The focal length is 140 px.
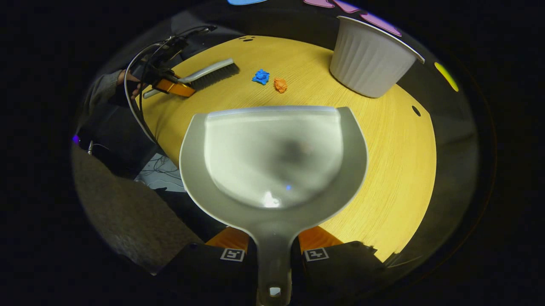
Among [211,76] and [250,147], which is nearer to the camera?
[250,147]

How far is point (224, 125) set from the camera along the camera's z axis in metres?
0.17

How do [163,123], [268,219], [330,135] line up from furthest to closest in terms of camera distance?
1. [163,123]
2. [330,135]
3. [268,219]

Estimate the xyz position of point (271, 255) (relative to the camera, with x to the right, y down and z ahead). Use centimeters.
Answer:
(-0.1, 8.7, 7.8)

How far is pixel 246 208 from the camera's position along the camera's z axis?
141 millimetres

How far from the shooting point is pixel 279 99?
0.846ft

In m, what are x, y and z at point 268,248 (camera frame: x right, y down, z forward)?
(-0.003, 0.083, 0.085)

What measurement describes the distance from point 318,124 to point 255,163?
0.10m

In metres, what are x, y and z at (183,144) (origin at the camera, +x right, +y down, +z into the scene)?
(-0.108, -0.017, 0.138)

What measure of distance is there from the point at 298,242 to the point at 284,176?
9.0 cm

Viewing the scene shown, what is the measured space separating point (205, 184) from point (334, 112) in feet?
0.64

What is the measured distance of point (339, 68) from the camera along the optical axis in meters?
0.25

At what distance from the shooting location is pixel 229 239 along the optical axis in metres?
0.09

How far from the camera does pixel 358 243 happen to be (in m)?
0.06

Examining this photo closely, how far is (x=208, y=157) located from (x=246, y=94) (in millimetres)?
184

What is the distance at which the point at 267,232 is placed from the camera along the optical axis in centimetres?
10.3

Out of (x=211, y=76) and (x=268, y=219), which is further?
(x=211, y=76)

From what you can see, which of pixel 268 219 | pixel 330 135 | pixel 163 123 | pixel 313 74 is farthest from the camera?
pixel 313 74

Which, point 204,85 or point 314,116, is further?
point 204,85

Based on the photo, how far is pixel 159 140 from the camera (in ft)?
0.77

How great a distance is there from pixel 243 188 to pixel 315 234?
0.10 meters

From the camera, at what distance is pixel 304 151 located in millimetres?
165
